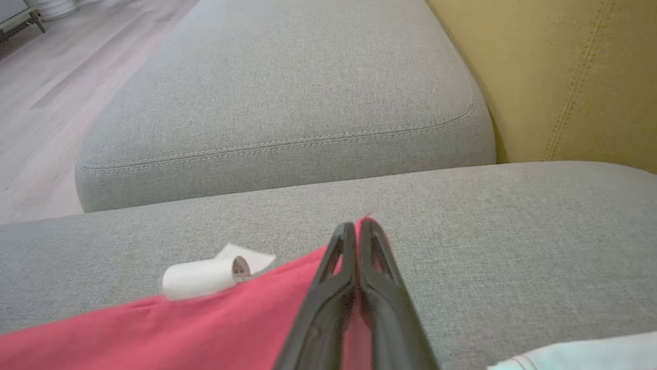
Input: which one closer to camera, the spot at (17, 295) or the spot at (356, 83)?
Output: the spot at (17, 295)
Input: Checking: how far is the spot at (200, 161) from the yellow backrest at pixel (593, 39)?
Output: ~408 millimetres
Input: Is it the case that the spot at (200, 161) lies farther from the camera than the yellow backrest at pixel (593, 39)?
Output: yes
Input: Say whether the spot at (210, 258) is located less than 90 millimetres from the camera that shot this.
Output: no
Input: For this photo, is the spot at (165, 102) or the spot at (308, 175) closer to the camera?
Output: the spot at (308, 175)
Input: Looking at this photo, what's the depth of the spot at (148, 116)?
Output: ~435 millimetres
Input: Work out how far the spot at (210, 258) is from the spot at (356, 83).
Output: ~281 millimetres
